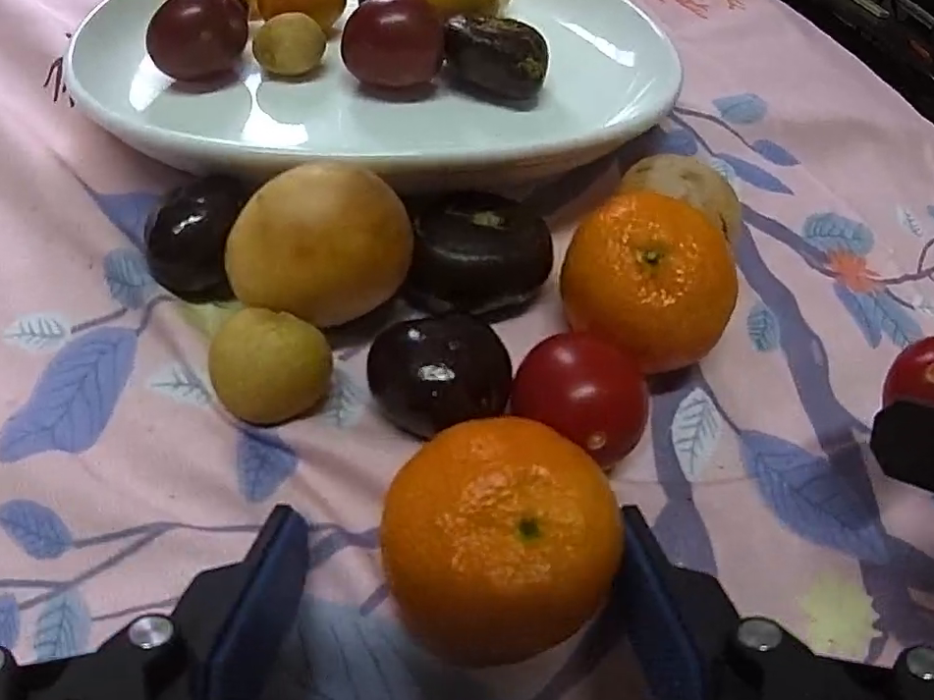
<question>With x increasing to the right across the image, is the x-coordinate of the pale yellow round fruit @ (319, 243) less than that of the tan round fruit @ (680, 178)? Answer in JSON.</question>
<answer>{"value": "yes"}</answer>
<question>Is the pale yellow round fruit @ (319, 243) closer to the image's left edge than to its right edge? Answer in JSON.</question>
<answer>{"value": "yes"}</answer>
